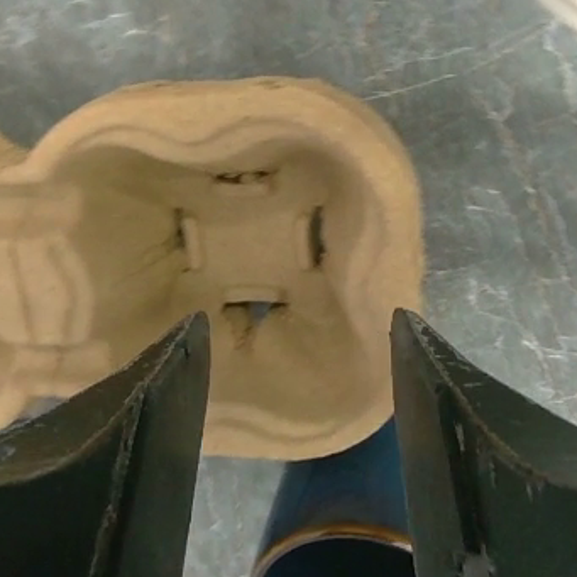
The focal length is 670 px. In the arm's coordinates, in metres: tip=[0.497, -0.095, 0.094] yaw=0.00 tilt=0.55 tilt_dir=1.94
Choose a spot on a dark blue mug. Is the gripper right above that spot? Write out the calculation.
Dark blue mug: at (334, 571)
Going straight down, the gripper lands at: (329, 264)
Error right in the picture ≈ 0.002 m
Error up in the picture ≈ -0.106 m
Picture right, in the arm's axes = (cos(yaw), sin(yaw)) = (cos(0.00), sin(0.00)) = (1.000, 0.000)
Picture up, in the arm's axes = (-sin(yaw), cos(yaw)) = (0.000, 1.000)
Move = error right × picture right + error up × picture up = 0.002 × (1.000, 0.000) + (-0.106) × (0.000, 1.000) = (0.002, -0.106) m
Goal = tip + move = (0.497, -0.095) + (0.002, -0.106) = (0.499, -0.201) m
Distance to move = √(0.002² + (-0.106)²) = 0.106 m
Lined up (within 0.02 m)? 0.106 ≥ 0.02, so no
